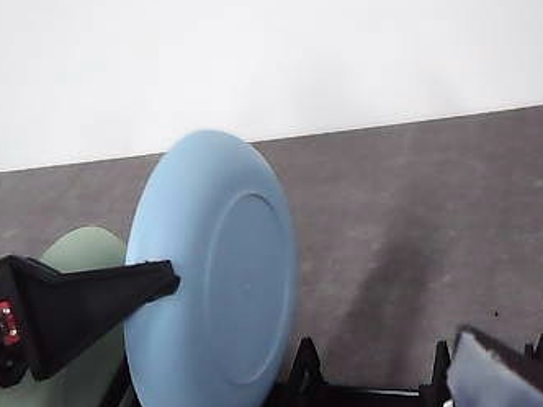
**Compute the x-y correction (gripper frame, no approach) needed to point the gripper at the blue plate at (205, 345). In millimetres, please.**
10 mm left, then 147 mm down

